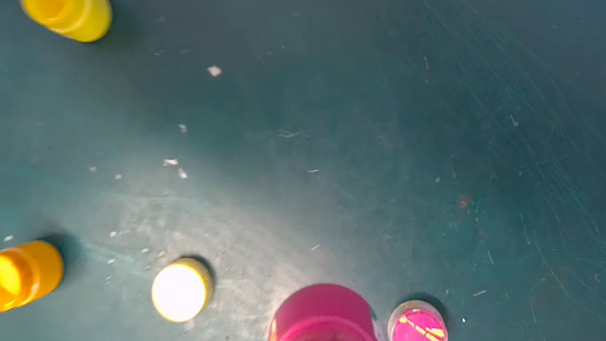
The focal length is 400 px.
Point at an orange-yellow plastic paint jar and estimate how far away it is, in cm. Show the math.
Location: (13, 277)
Edge pixels: (7, 249), (25, 304)
Span in the image = sqrt((25 - 7)**2 + (304 - 249)**2) = 58 px
True span ~ 3.2 cm
Distance = focal length * true span / span in the image = 400 * 3.2 / 58 = 22.1 cm
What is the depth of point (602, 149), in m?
0.229
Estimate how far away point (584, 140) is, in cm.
23.0
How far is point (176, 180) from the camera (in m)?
0.250
